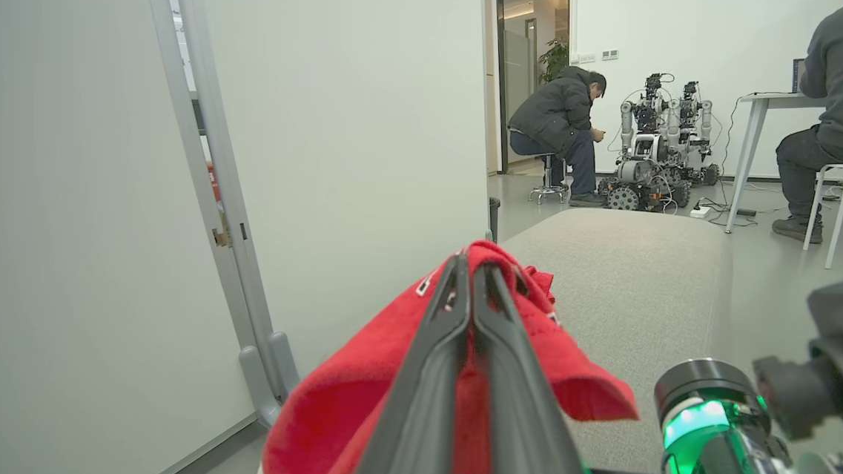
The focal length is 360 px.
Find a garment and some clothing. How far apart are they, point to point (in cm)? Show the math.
Garment: pixel (803, 153), depth ≈ 179.8 cm
Clothing: pixel (552, 115), depth ≈ 266.6 cm
Difference across the image ≈ 119.1 cm
Depth difference = 266.6 - 179.8 = 86.8 cm
Straight-line distance = √(difference across the image² + depth difference²) = √(119.1² + 86.8²) = 147.4 cm
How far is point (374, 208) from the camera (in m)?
1.029
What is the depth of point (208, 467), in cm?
74.8
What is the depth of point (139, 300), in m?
0.612
